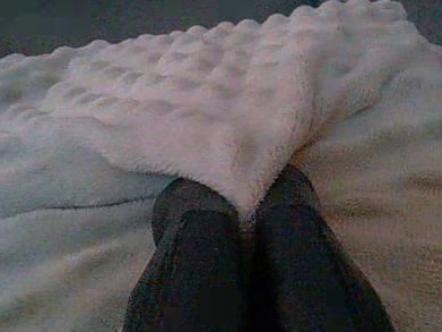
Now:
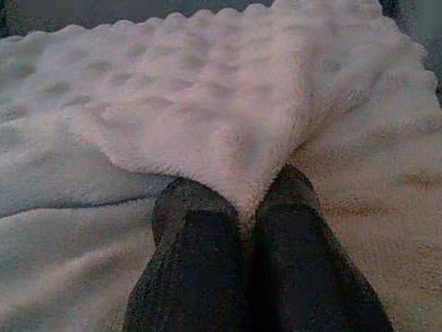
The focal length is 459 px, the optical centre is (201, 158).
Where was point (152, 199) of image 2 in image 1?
moved
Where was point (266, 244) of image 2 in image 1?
on the gripper
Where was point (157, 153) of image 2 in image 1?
moved
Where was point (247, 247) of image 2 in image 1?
on the gripper
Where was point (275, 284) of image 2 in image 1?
on the gripper
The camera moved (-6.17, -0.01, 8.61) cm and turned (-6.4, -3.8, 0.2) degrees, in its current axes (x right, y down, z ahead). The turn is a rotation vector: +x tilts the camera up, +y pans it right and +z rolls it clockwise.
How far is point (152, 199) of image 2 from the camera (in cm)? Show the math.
Match in image 1: it moved, so can't triangulate
Estimated depth ≈ 10.3 cm
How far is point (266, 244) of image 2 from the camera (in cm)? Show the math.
Match in image 1: it moves with the camera, so can't triangulate
Estimated depth ≈ 7.1 cm
